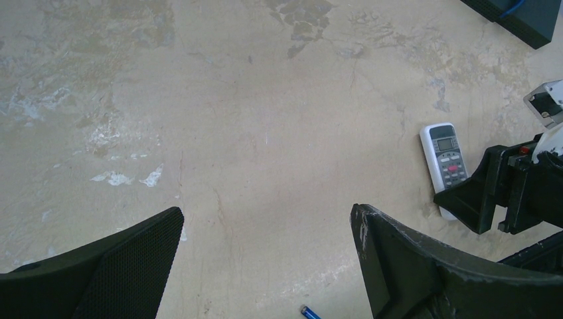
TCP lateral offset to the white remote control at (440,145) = right by 22.9 cm
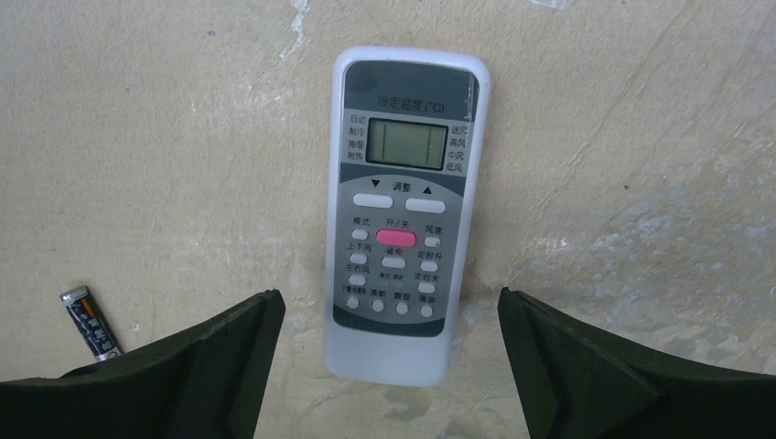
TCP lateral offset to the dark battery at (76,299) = left by 14.3 cm
